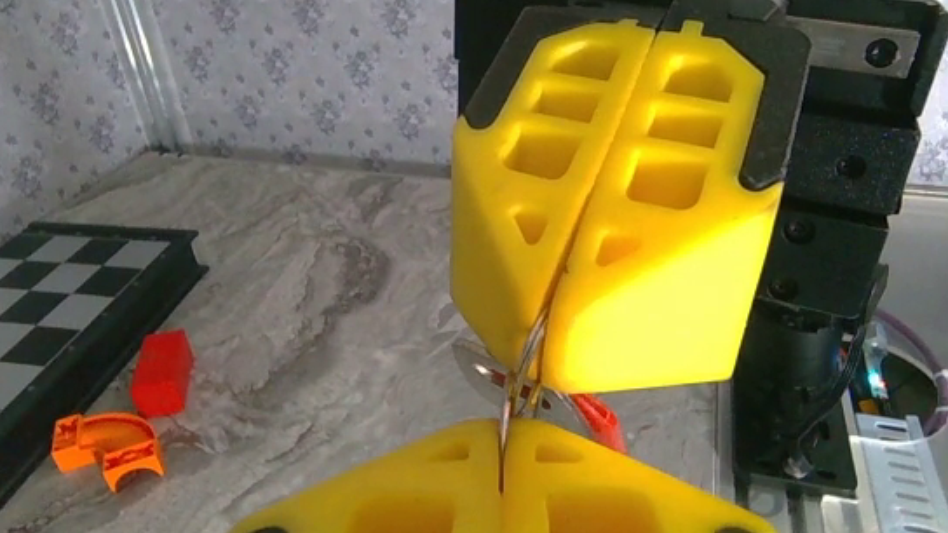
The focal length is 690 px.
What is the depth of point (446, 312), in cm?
57.2
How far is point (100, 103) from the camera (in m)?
0.852
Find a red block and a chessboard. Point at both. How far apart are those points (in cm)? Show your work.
Red block: pixel (161, 377), depth ~ 48.2 cm
Chessboard: pixel (30, 337), depth ~ 50.6 cm
Offset across the image ~ 11.3 cm
Depth offset = 50.6 - 48.2 = 2.4 cm
Total distance = sqrt(offset across the image**2 + depth offset**2) = sqrt(11.3**2 + 2.4**2) = 11.6 cm
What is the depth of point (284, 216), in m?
0.722
